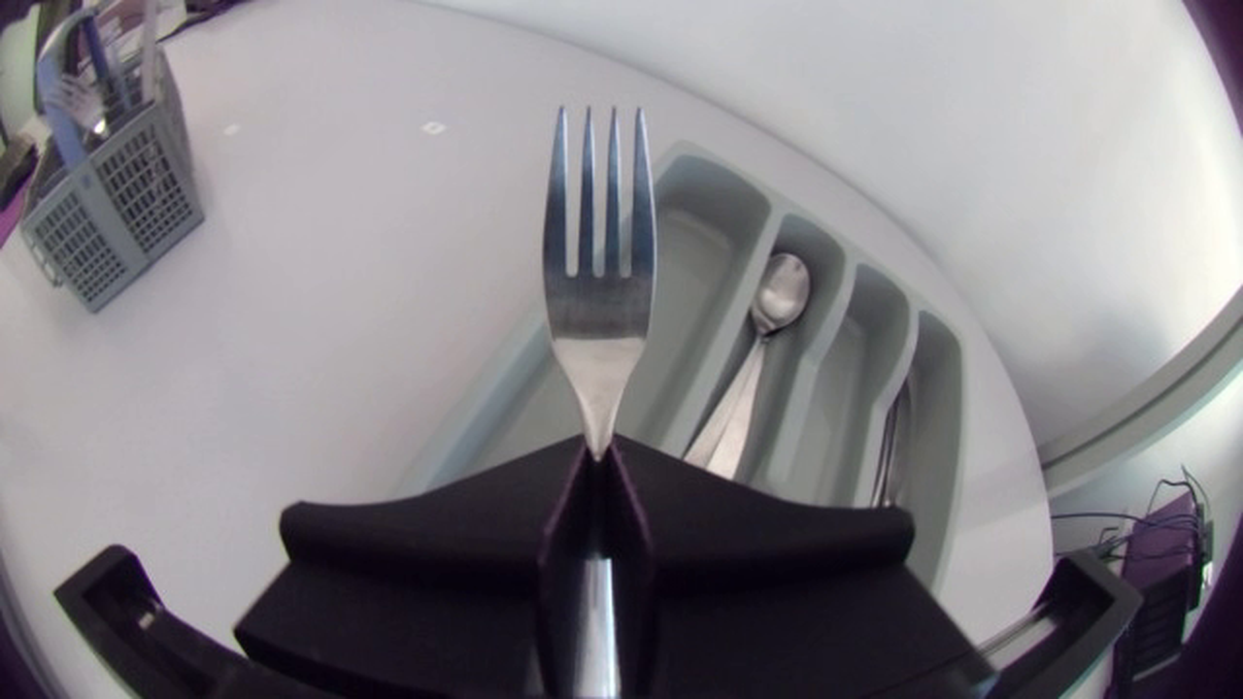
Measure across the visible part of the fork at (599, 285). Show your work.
Real span: about 2.4 cm
Endpoints: (544, 285), (653, 285)
Span in the image = 653 - 544 = 109 px
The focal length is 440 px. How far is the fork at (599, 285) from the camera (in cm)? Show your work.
Depth = focal length * real span / span in the image = 440 * 2.4 / 109 = 9.7 cm
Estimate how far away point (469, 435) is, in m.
0.18
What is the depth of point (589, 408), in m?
0.09
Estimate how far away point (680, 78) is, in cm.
48.0
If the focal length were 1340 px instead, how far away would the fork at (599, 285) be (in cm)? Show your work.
Depth = focal length * real span / span in the image = 1340 * 2.4 / 109 = 29.5 cm
